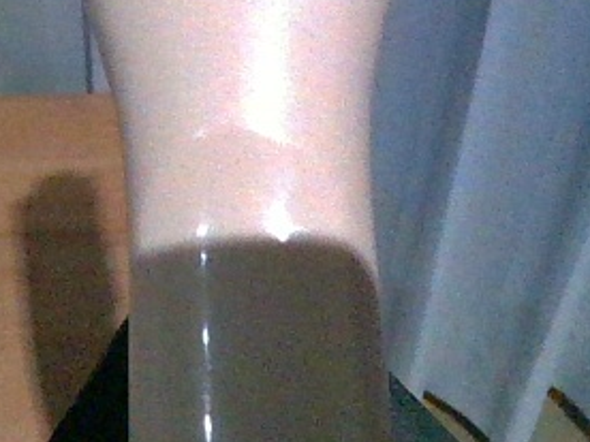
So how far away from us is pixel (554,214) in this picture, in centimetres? Approximately 93.3 centimetres.
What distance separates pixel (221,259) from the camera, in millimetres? Approximately 73 millimetres.
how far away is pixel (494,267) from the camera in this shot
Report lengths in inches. Approximately 39.2 inches.
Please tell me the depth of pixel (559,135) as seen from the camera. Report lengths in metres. Approximately 0.870 metres.
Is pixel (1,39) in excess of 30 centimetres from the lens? Yes.
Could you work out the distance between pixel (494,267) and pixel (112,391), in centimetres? Approximately 94.2 centimetres.
